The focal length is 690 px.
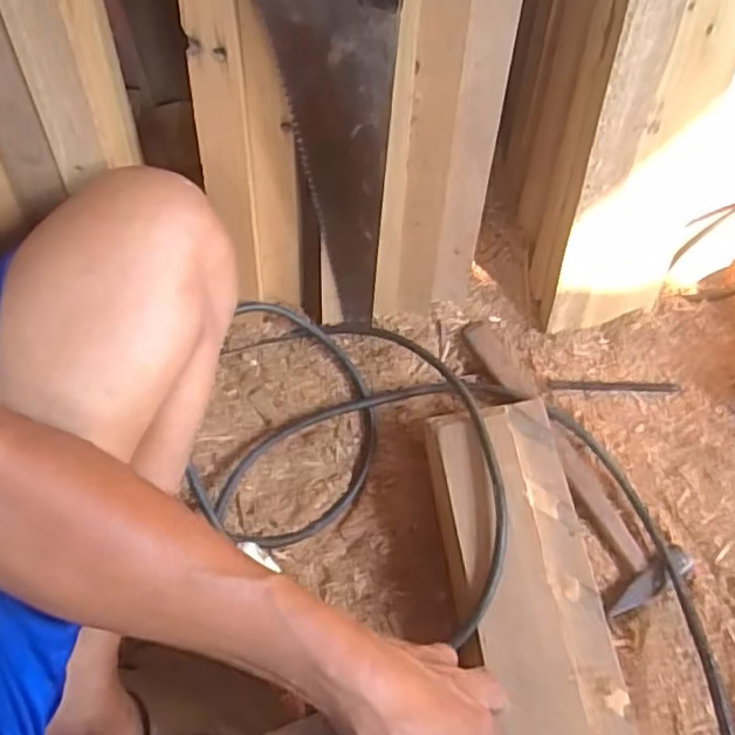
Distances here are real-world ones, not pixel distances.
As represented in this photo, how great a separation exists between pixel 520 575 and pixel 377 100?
398 millimetres

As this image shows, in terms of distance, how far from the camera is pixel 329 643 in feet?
1.296

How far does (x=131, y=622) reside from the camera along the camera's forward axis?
15.06 inches

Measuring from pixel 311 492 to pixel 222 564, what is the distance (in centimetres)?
29.6

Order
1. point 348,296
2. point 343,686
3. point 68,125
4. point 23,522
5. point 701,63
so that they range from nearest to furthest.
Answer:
point 23,522 < point 343,686 < point 68,125 < point 701,63 < point 348,296

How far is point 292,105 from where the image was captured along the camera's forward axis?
501 mm

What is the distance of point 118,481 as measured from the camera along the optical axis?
37.7 centimetres

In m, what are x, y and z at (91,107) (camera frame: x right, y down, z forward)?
(-0.190, -0.180, 0.451)

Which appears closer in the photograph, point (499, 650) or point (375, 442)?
point (499, 650)

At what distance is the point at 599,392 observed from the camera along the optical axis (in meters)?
0.716

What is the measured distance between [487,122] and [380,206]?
0.376 feet

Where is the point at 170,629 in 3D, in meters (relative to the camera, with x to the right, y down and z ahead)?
(-0.102, 0.130, 0.386)

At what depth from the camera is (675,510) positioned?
688 mm

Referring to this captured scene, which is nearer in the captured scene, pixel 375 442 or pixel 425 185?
pixel 425 185

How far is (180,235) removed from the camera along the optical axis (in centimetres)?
43.1

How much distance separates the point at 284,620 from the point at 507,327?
16.80 inches

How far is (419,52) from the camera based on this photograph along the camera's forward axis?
18.85 inches

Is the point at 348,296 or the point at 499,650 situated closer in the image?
the point at 499,650

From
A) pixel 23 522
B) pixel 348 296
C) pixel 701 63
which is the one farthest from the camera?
pixel 348 296

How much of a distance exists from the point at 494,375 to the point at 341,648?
14.60 inches

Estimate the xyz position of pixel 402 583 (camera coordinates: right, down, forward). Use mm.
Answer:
(30, 186, 669)

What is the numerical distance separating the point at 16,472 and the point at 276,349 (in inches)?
14.91

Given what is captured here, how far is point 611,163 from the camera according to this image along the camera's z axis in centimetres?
58.5
